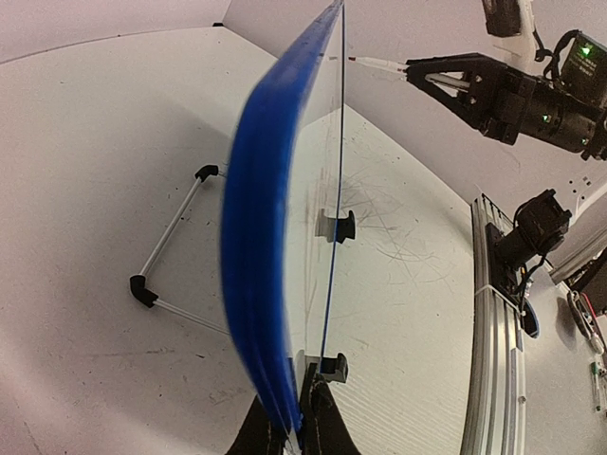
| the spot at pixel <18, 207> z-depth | 196 mm |
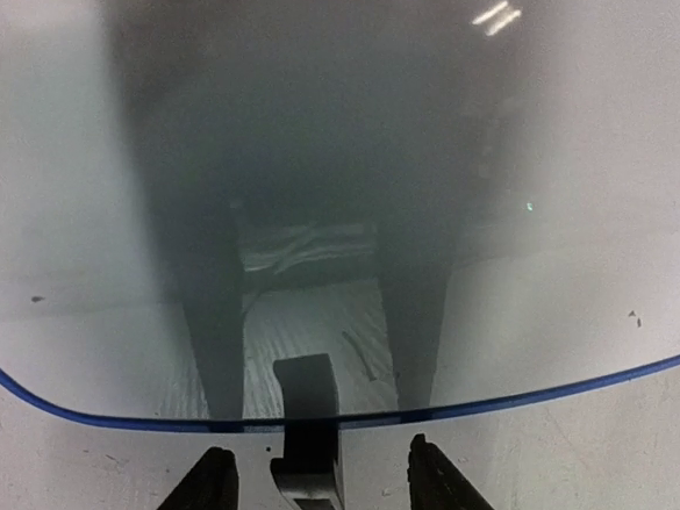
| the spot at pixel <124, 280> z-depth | 115 mm |
